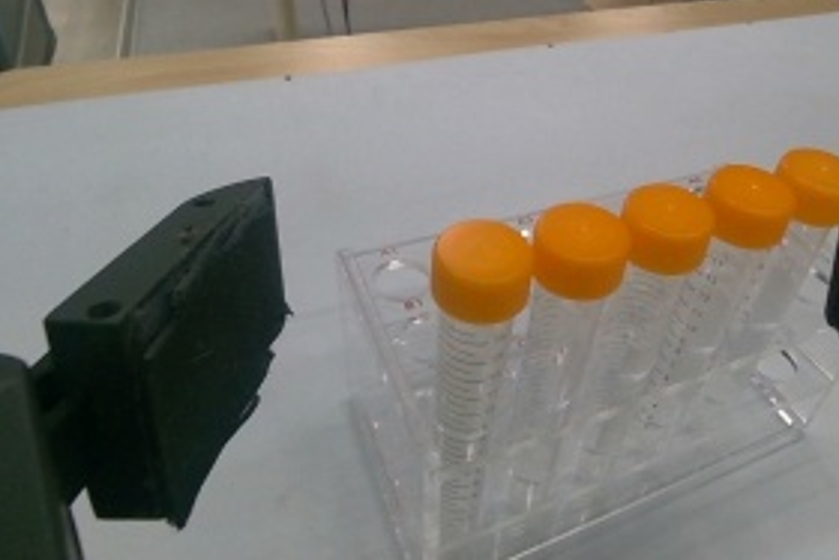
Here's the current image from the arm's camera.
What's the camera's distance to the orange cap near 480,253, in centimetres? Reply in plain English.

Along the camera's viewing axis, the orange cap near 480,253 is 13.2 cm out.

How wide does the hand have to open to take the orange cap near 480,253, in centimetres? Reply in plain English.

The real width of the orange cap near 480,253 is roughly 2.0 cm.

